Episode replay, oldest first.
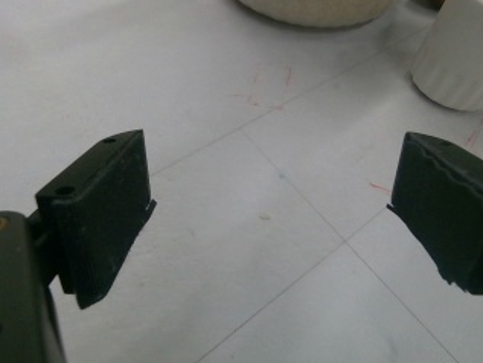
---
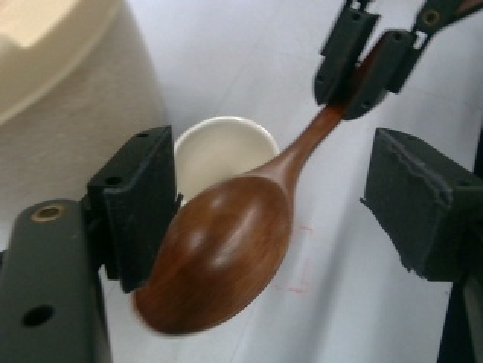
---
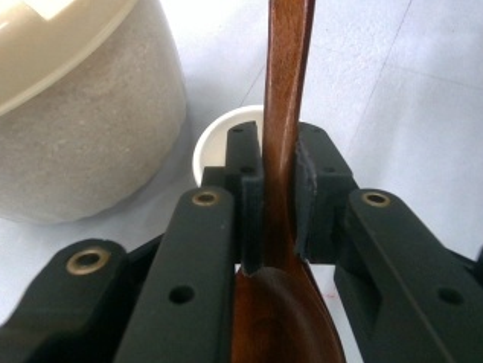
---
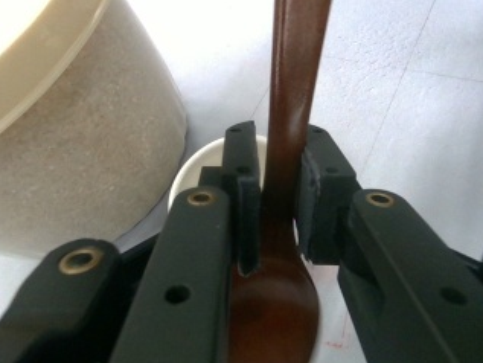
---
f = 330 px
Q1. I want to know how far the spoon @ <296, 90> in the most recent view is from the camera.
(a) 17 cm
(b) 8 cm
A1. (b)

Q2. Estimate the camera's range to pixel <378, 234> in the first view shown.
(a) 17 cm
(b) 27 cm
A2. (a)

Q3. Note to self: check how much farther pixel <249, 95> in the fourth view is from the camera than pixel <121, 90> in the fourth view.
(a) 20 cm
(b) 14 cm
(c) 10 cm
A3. (c)

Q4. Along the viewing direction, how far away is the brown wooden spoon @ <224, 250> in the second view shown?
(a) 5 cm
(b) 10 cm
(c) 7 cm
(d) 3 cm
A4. (b)

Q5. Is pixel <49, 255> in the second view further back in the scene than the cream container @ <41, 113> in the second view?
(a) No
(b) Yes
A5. (a)

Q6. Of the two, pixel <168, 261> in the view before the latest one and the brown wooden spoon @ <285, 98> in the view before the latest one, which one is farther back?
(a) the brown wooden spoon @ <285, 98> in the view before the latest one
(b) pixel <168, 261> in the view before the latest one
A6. (a)

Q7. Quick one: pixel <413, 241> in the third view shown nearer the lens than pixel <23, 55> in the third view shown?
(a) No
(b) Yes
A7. (b)

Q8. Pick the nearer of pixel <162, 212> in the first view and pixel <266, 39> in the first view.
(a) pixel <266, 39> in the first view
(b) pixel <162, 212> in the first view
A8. (b)

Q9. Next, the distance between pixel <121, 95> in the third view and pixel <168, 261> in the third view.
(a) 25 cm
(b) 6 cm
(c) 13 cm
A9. (c)

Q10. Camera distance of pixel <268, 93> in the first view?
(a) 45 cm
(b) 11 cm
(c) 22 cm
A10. (c)

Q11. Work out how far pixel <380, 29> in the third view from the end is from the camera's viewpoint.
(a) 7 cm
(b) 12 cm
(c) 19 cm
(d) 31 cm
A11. (d)

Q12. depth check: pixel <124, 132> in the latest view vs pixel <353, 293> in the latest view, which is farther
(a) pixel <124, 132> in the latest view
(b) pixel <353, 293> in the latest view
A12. (a)

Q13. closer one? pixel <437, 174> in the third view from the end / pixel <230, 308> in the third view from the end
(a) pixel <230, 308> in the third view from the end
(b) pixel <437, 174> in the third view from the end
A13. (b)

